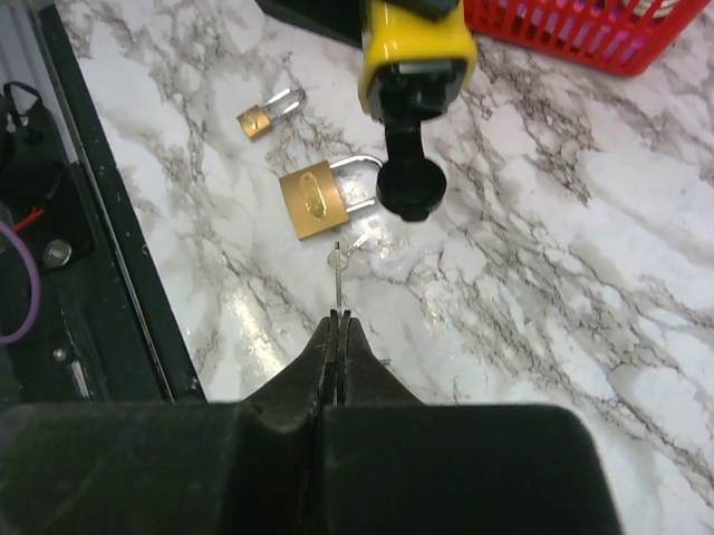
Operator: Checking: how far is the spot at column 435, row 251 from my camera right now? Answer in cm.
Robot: 39.1 centimetres
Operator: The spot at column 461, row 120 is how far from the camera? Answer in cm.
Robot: 42.2 centimetres
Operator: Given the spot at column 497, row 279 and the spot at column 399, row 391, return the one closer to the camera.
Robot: the spot at column 399, row 391
